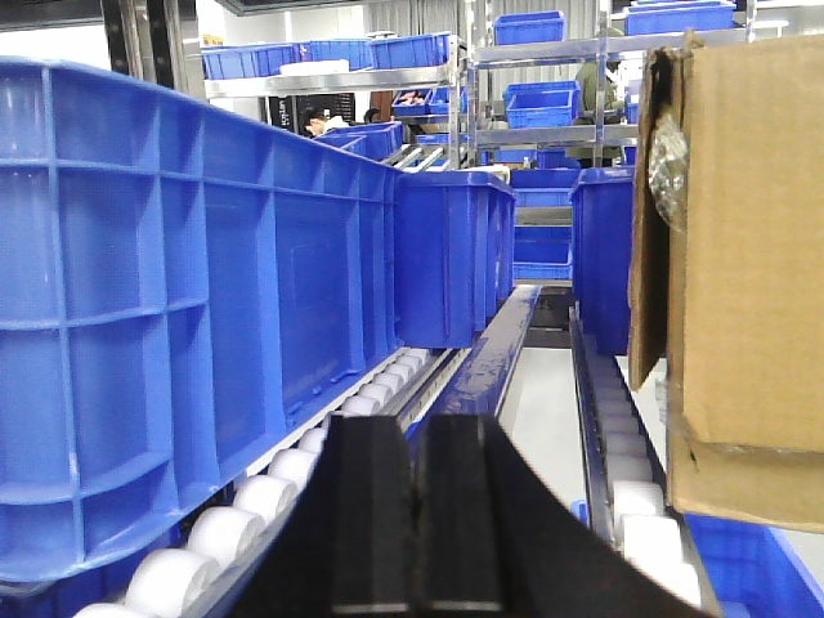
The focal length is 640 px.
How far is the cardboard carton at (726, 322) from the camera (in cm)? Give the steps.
Actual size ≈ 19.0 cm
Edges: (726, 45), (726, 516)
Size in the image = 516 - 45 = 471 px
Depth = focal length × actual size / size in the image = 640 × 19.0 / 471 = 25.8 cm
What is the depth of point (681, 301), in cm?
26.8
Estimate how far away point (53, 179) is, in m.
0.209
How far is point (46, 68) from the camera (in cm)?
20.4
